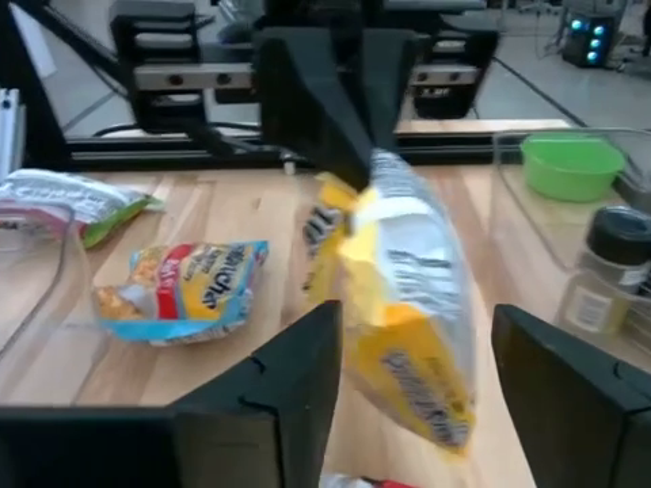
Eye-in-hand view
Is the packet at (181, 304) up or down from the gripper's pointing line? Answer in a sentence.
For pointing at the packet at (181, 304), the required vertical shift in the gripper's own frame is down.

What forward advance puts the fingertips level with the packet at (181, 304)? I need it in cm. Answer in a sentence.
The approach-axis offset between the TCP and the packet at (181, 304) is 17 centimetres.

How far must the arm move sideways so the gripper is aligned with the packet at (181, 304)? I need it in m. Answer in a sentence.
Taken left-right from the claw, the packet at (181, 304) is located 0.15 metres left.

